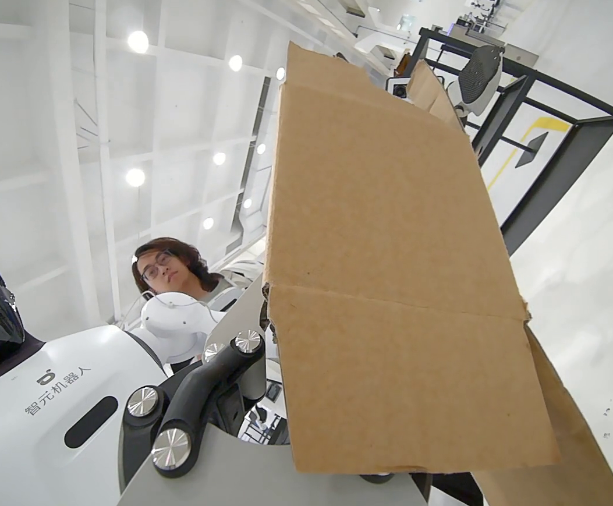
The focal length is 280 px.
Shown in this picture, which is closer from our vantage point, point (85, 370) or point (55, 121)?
point (85, 370)

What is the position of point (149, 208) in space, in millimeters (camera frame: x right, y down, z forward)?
(-2059, -570, 3441)

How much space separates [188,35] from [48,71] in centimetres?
155.7

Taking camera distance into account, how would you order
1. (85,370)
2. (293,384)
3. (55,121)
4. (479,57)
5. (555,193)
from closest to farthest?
(293,384), (479,57), (85,370), (555,193), (55,121)

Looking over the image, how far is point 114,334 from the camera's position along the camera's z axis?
40.5 cm

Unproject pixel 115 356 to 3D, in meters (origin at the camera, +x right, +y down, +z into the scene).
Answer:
(-0.273, 0.148, 0.367)

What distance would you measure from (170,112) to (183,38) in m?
0.799

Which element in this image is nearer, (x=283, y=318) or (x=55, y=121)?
(x=283, y=318)

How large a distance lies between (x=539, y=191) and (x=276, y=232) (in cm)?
155.8

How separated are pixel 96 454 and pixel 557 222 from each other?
0.701 m

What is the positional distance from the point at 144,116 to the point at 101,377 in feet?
11.307

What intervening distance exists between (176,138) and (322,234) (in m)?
4.002

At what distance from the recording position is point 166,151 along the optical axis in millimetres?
3342

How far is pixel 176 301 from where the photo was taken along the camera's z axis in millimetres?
530

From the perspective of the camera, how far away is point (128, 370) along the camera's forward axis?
367mm

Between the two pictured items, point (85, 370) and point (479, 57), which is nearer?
point (479, 57)

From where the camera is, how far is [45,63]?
1960 millimetres

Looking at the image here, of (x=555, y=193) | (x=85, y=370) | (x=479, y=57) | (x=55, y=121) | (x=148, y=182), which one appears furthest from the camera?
(x=148, y=182)

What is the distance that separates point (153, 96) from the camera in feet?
9.569

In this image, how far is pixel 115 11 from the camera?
2.282m

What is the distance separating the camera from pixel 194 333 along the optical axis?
0.518 meters

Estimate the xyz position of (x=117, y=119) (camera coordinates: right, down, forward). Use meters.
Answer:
(-1.963, -1.377, 2.701)

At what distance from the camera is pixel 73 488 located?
0.260 m
